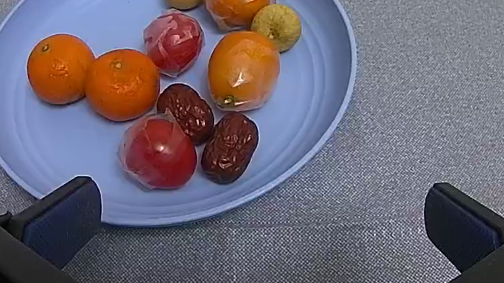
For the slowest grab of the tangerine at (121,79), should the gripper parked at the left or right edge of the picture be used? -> right
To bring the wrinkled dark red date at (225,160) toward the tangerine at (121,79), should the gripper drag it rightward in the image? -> no
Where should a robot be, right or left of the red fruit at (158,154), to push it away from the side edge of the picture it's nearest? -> left
